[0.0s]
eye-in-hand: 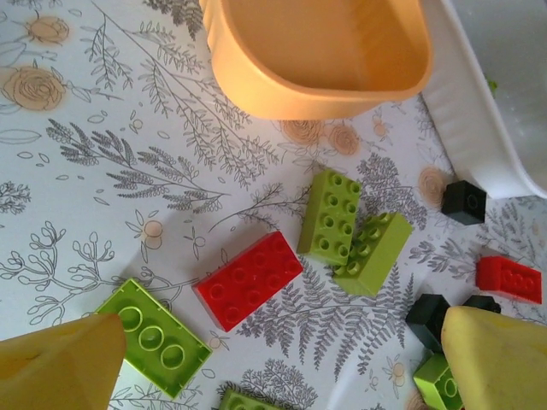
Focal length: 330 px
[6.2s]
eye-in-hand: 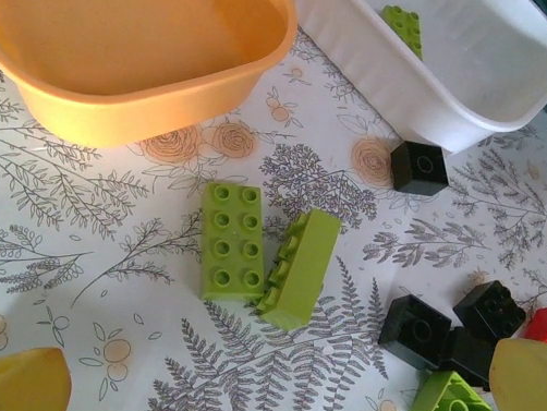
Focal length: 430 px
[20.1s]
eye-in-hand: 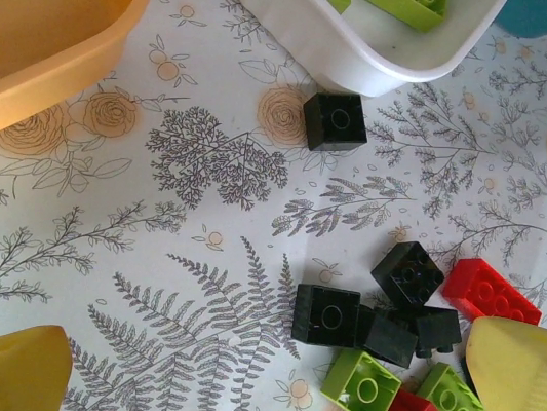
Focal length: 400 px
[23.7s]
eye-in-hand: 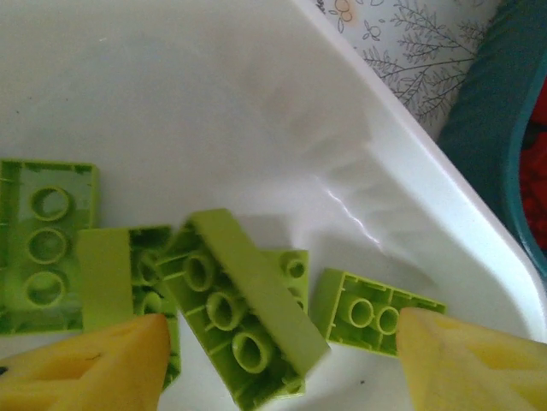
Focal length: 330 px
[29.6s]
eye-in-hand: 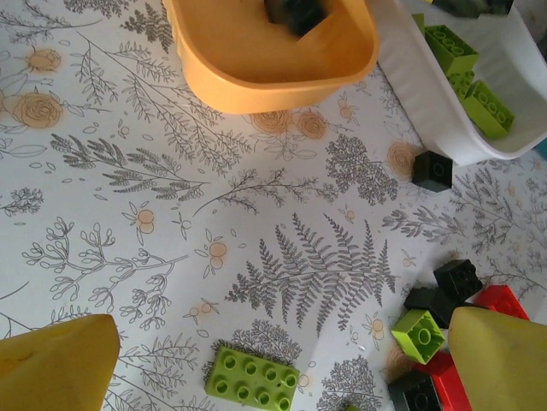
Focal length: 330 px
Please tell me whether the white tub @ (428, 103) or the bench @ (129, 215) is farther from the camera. The white tub, by depth.
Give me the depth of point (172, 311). Estimated at 235 mm.
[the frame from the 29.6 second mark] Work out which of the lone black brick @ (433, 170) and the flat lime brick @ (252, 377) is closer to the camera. It looks like the flat lime brick is nearer.
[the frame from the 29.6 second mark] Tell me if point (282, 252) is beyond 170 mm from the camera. Yes.
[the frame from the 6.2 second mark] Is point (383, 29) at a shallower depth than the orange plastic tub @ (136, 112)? No.
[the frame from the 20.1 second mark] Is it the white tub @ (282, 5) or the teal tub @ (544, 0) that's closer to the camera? the white tub
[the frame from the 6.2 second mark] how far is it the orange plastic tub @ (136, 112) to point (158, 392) I'd say 139 mm.
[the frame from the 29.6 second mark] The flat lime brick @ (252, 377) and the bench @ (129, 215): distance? It comes to 146 mm.
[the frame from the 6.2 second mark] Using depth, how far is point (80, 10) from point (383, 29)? The distance is about 195 mm.
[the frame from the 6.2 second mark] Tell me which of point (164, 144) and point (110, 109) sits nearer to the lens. The nearer one is point (110, 109).
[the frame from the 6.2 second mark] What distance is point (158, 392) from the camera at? The camera is 209 mm from point (158, 392).
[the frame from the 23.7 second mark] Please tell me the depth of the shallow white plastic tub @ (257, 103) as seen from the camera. About 158 mm.
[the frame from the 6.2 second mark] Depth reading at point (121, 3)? Approximately 286 mm.
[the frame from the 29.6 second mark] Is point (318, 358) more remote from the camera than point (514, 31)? No.
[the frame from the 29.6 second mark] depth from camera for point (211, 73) Around 213 mm.
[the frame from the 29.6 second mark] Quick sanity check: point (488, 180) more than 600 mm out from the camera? No.
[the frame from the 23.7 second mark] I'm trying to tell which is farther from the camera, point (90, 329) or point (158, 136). Farther: point (158, 136)
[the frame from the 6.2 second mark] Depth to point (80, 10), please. 274 mm from the camera.
